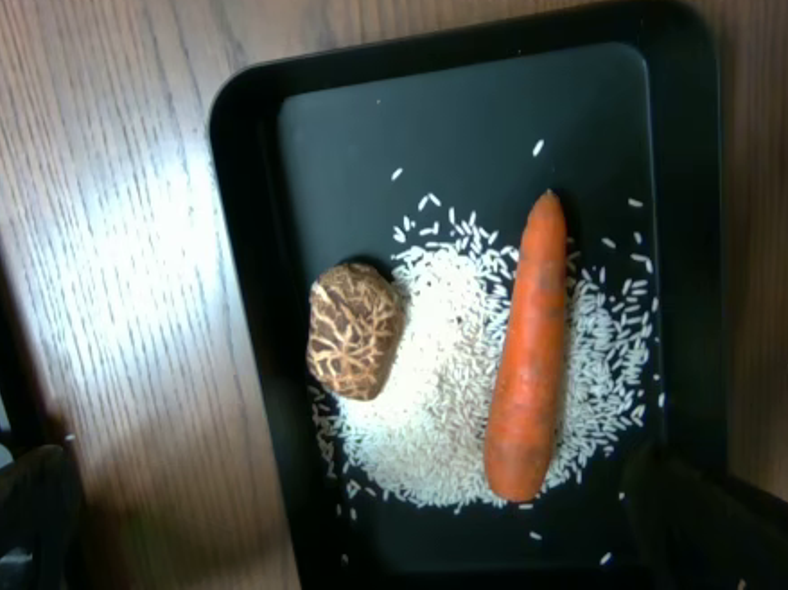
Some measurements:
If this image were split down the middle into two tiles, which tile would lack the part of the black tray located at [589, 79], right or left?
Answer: Left.
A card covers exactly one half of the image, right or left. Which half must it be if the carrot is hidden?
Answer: Right.
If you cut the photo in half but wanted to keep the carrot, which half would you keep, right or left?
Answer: Right.
